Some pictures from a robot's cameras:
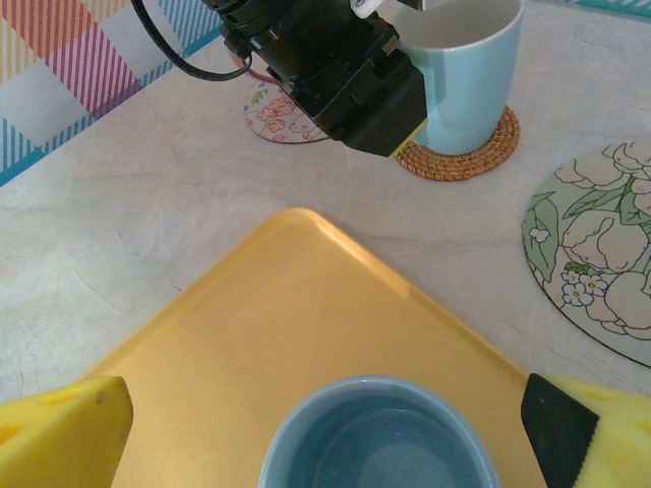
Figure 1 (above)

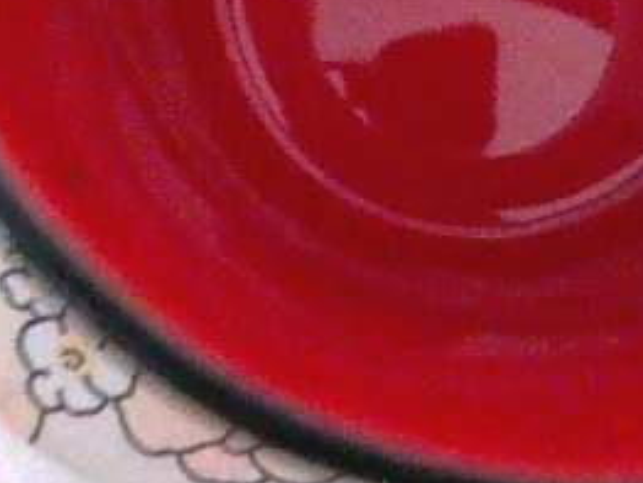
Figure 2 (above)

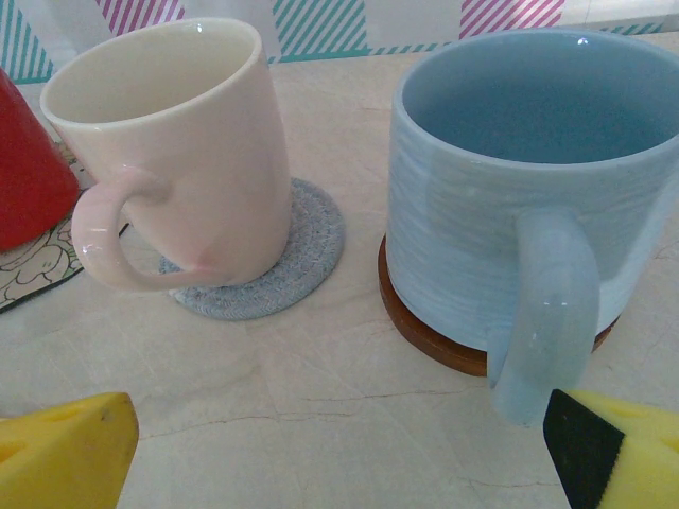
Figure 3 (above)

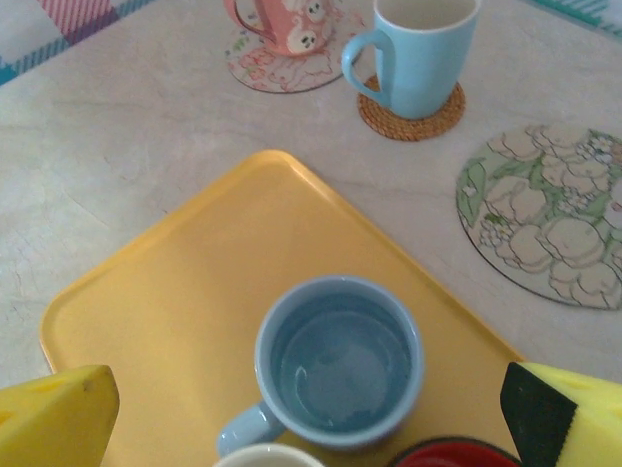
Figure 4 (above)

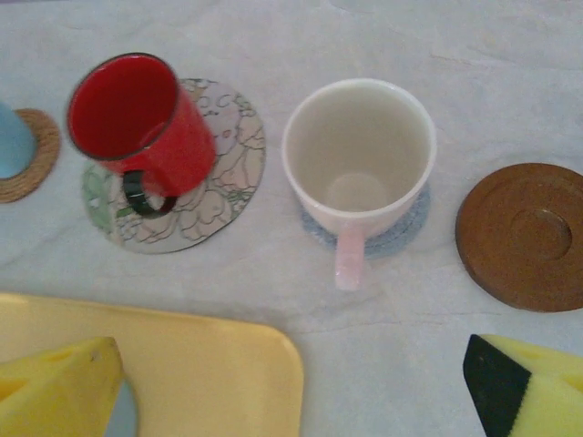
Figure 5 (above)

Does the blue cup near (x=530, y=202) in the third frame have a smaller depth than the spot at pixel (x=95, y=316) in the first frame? Yes.
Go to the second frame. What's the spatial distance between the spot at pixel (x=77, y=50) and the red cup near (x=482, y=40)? 71 millimetres.
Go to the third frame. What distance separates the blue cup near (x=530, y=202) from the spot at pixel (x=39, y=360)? 229 millimetres.
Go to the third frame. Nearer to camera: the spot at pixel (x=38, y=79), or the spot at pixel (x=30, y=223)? The spot at pixel (x=30, y=223).
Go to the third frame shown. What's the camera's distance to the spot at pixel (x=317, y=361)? 185 millimetres.
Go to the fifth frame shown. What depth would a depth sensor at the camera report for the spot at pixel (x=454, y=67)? 315 millimetres.
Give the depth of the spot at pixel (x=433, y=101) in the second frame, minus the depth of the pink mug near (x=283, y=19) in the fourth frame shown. -283 millimetres.
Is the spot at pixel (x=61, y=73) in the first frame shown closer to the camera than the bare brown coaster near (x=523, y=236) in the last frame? No.
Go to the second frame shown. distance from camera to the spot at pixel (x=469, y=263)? 129 millimetres.
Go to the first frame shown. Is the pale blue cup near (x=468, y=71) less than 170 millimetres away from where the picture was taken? No.
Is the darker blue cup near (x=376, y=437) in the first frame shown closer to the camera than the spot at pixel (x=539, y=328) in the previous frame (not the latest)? Yes.
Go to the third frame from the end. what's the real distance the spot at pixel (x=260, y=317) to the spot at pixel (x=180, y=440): 63 millimetres.
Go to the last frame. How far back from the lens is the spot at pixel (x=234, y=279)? 293 millimetres.
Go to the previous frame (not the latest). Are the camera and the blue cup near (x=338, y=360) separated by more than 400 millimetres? No.
